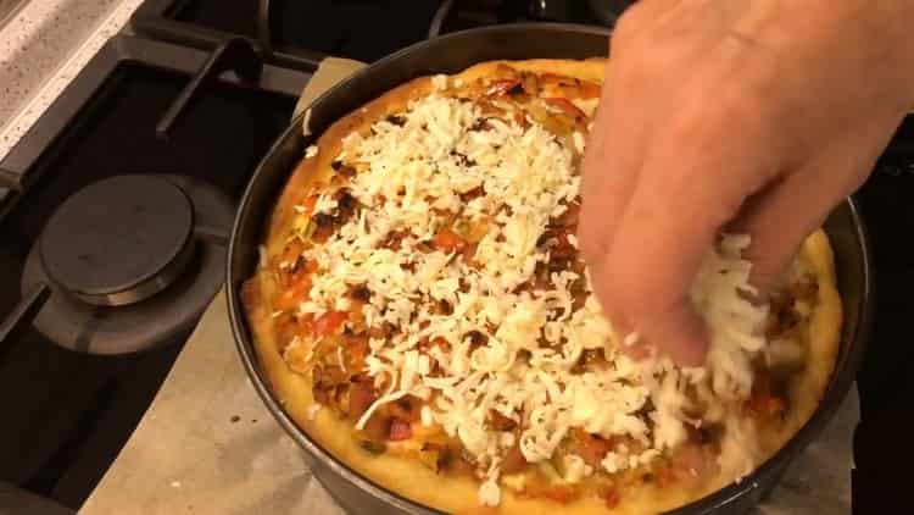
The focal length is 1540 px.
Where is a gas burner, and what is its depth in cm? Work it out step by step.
Position in the image: (128, 261)
Opposite edges: (33, 322), (228, 200)
Size in the image = √((228 − 33)² + (322 − 200)²) = 230 px
Actual size ≈ 10.8 cm
Distance = focal length × actual size ÷ size in the image = 1540 × 10.8 ÷ 230 = 72.3 cm
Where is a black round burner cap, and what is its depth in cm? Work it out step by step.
Position in the image: (118, 239)
Opposite edges: (44, 267), (193, 210)
Size in the image = √((193 − 44)² + (267 − 210)²) = 160 px
Actual size ≈ 7.5 cm
Distance = focal length × actual size ÷ size in the image = 1540 × 7.5 ÷ 160 = 72.2 cm
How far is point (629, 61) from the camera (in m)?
0.48
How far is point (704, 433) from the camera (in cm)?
59.1
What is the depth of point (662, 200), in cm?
47.2
